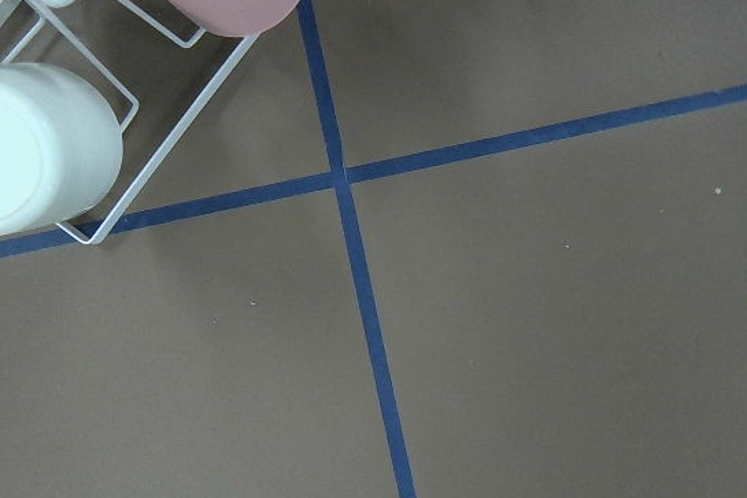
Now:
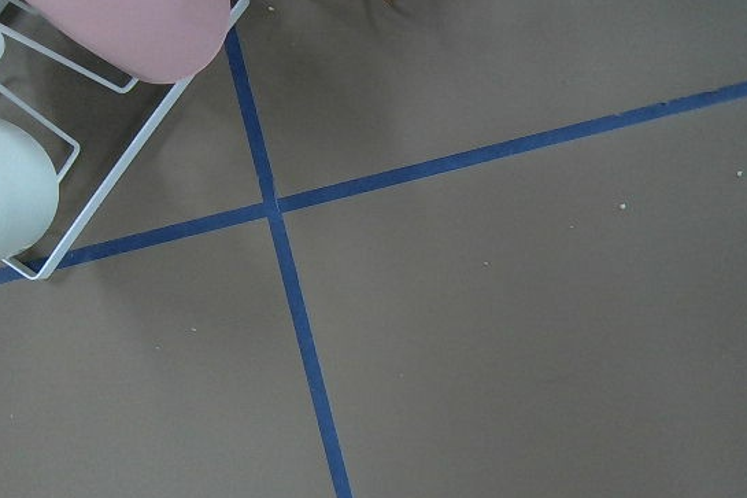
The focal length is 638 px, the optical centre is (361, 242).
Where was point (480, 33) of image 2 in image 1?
out of view
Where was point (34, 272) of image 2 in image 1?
[87, 236]
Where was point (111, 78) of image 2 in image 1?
[175, 31]
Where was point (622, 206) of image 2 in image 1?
[718, 191]
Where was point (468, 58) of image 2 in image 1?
[557, 23]
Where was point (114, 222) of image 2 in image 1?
[171, 187]
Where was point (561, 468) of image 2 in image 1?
[636, 467]
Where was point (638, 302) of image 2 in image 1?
[728, 294]
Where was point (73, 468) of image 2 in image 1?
[122, 444]
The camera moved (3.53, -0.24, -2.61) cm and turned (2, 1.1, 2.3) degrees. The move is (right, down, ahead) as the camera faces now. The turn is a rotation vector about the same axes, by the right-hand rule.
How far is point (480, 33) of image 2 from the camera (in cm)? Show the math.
Same point in image 1: out of view, so can't triangulate
Estimated depth: about 41.4 cm
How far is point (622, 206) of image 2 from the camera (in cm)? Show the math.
Same point in image 1: (718, 191)
Lens distortion: small
With the camera's turn undone = (718, 191) rotated by (-2, -1.1, -2.3) degrees = (699, 200)
Disparity in x = 699 - 622 = 77 px
Pixels from centre = 699 - 361 = 338 px
Depth = (focal length * move right - pixels from centre * move ahead) / disparity = (638 * 3.53 - 338 * (-2.61)) / 77 = (2252.14 - (-882.18)) / 77 = 3134.32 / 77 = 40.7 cm
